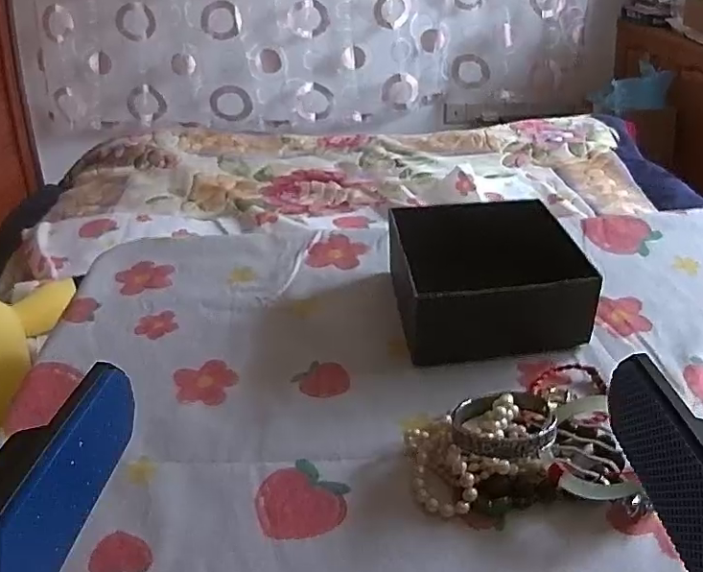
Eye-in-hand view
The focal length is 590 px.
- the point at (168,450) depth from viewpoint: 33 cm
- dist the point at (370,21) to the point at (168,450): 199 cm
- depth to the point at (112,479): 31 cm
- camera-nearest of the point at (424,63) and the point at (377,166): the point at (377,166)
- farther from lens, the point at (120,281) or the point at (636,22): the point at (636,22)
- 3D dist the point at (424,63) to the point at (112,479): 208 cm
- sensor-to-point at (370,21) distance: 200 cm
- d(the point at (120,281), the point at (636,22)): 221 cm
